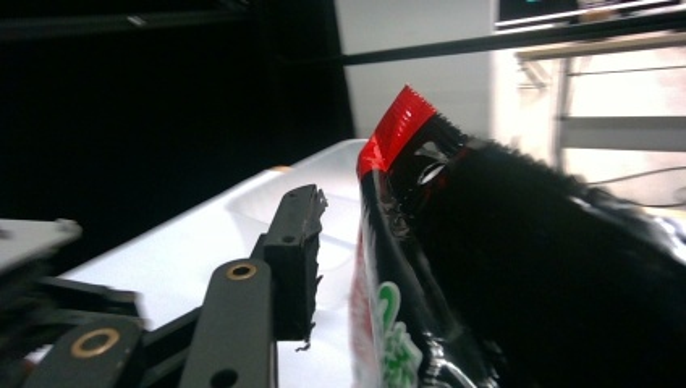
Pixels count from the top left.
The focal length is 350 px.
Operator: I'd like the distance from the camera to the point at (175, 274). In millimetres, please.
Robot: 430 millimetres
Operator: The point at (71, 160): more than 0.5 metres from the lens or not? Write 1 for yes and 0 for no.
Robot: 1
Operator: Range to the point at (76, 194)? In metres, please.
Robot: 1.051 metres
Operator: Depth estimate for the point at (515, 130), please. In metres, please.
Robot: 1.941 metres
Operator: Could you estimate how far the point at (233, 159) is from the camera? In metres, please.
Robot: 1.517 metres
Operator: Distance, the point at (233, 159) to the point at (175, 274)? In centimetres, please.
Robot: 114.5 centimetres
